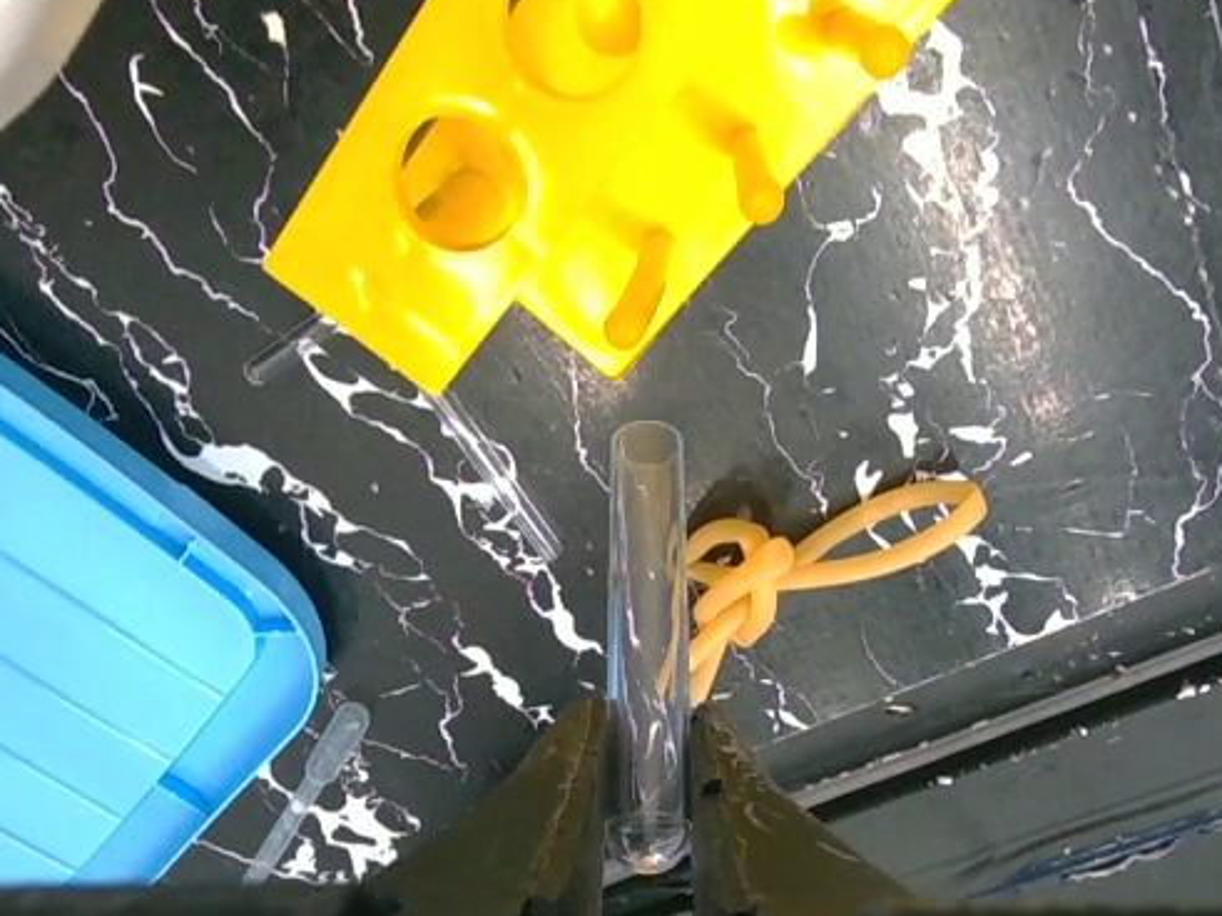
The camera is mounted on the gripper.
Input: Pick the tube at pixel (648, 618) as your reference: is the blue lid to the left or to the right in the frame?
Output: Left
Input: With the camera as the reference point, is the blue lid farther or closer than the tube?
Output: Farther
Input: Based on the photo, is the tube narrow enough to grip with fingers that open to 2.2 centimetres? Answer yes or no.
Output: Yes
